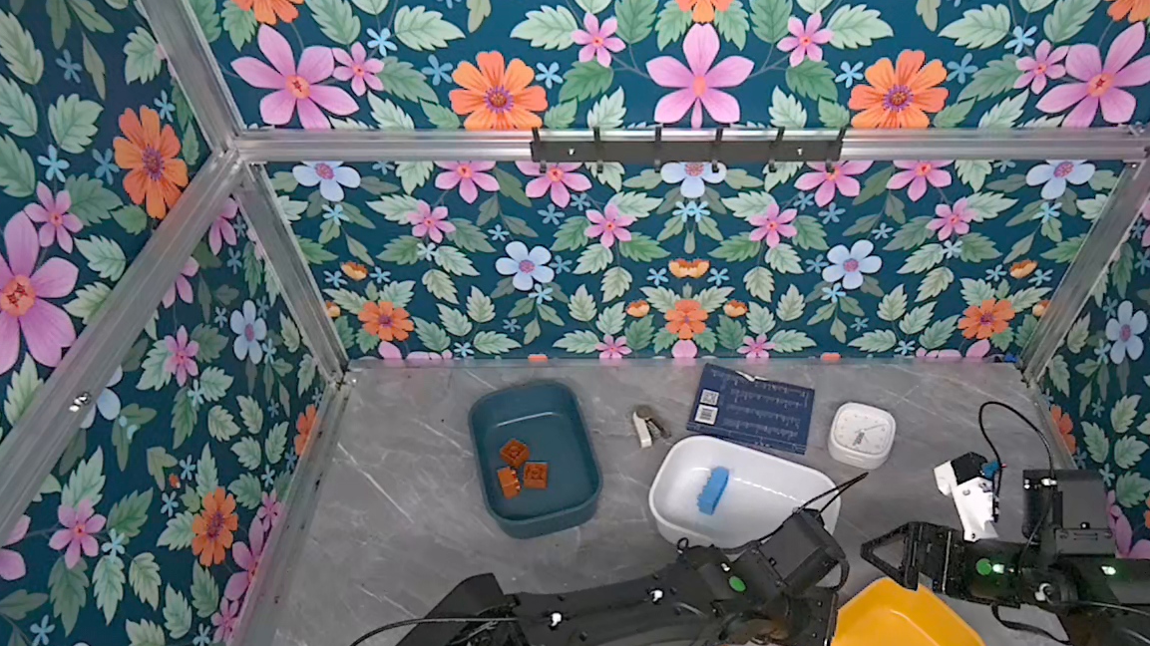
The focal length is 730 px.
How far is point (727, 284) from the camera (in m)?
1.140
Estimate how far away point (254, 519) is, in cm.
104.1
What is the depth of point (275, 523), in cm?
108.1
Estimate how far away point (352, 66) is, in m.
0.877
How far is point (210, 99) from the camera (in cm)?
88.0
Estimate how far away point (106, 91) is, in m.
0.755
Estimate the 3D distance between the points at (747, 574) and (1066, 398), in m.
0.797
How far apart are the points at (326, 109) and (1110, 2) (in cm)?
93.9
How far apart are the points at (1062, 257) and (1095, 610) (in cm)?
73.7
